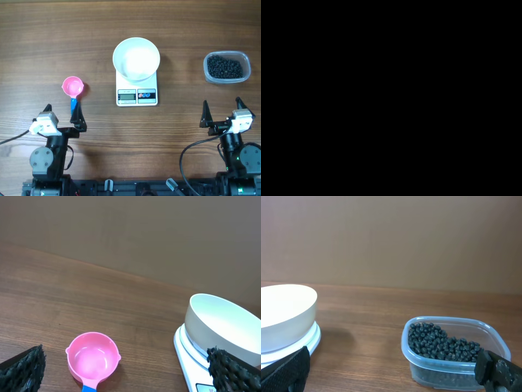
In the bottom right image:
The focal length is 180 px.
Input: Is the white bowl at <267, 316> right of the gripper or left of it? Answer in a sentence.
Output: The side of the gripper that the white bowl at <267, 316> is on is the left.
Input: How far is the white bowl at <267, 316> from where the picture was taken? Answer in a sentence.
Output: The white bowl at <267, 316> is at a depth of 36.9 centimetres.
